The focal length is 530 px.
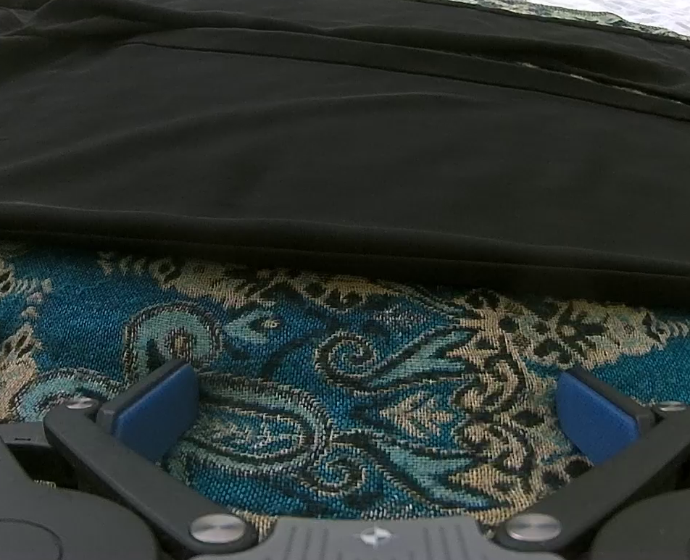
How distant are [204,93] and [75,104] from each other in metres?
0.08

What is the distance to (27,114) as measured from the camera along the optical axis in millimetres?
270

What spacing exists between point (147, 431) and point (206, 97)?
9.04 inches

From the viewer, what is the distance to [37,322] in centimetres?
16.2

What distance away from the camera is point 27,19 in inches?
14.60

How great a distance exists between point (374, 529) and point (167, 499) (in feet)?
0.09

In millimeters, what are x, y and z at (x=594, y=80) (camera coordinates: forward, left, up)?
(355, -185, 147)

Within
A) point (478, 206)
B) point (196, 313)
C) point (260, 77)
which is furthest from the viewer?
point (260, 77)

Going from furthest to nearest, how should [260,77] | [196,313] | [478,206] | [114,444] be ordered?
[260,77] > [478,206] > [196,313] > [114,444]

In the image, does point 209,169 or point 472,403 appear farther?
point 209,169

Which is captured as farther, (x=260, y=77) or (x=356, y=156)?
(x=260, y=77)

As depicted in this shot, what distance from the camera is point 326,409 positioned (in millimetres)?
145

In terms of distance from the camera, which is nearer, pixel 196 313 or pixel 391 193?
pixel 196 313

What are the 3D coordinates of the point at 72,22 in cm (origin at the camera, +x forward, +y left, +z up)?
(35.5, 21.8, 19.7)

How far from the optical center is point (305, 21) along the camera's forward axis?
39.6 centimetres

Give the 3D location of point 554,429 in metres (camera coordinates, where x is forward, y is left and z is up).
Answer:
(0.140, -0.058, -0.042)

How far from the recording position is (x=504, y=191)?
0.23 meters

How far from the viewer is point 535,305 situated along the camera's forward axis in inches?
6.87

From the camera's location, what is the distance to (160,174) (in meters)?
0.22

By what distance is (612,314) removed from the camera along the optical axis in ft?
0.56

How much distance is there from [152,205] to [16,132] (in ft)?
0.41

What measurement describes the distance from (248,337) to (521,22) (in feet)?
1.52

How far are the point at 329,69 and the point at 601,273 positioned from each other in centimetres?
21.9
